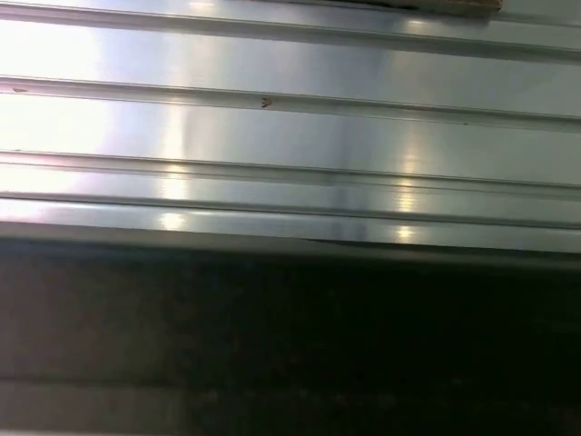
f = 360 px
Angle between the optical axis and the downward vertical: 3 deg
